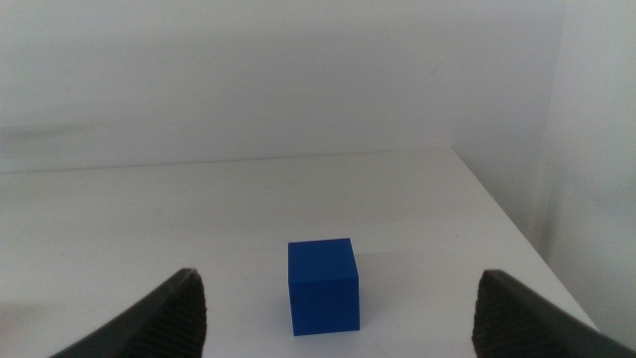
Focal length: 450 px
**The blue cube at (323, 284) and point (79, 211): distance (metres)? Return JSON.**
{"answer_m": 0.374}

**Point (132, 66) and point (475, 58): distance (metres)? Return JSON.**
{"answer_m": 0.460}

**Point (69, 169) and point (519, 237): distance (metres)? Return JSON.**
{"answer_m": 0.611}

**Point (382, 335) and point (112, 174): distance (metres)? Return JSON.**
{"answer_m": 0.482}

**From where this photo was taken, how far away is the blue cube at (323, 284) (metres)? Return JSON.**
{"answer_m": 0.313}

